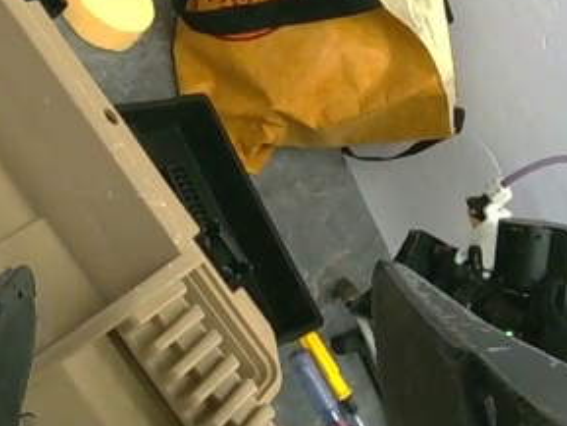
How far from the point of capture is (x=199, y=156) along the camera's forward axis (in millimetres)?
843

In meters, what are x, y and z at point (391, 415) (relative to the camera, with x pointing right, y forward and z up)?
(0.018, 0.136, -0.034)

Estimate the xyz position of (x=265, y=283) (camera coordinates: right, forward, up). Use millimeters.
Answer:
(-20, 823, -74)

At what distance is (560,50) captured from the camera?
3.012 feet

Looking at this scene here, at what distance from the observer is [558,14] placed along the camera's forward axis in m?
0.915

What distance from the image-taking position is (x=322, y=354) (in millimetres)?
834

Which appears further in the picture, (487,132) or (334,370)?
(487,132)

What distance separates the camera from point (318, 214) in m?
0.972

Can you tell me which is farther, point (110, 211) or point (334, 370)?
point (334, 370)

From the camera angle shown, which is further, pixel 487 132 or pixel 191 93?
pixel 487 132

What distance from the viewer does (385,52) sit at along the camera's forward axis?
83.4 centimetres

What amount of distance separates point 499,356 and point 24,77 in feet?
0.435

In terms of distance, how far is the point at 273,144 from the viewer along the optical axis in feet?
3.010

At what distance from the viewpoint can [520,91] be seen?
0.949 meters

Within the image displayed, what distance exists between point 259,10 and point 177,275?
0.687 meters

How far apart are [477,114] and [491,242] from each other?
0.297 meters

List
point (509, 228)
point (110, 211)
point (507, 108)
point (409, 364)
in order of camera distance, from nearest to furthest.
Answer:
1. point (409, 364)
2. point (110, 211)
3. point (509, 228)
4. point (507, 108)

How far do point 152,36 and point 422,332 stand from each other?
0.834 m

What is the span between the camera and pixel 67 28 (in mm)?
803

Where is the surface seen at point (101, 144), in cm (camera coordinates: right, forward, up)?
(-4.4, 18.2, 1.7)

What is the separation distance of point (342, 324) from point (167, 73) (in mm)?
355

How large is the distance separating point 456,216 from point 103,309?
872 millimetres

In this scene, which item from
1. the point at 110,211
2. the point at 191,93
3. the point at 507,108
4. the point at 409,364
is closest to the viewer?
the point at 409,364
